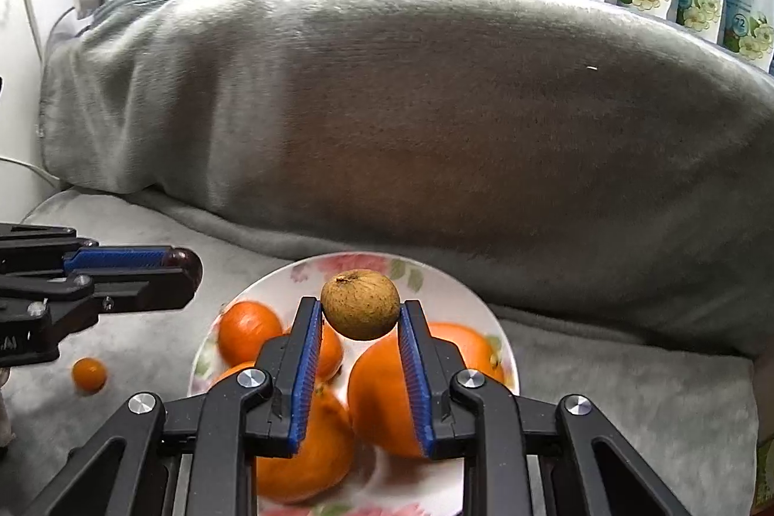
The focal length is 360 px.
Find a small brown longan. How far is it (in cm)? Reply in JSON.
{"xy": [360, 305], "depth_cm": 11.0}
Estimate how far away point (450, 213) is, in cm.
20.4
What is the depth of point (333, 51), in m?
0.164
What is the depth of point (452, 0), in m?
0.135
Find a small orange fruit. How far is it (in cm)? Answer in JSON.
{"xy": [90, 375], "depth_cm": 18.6}
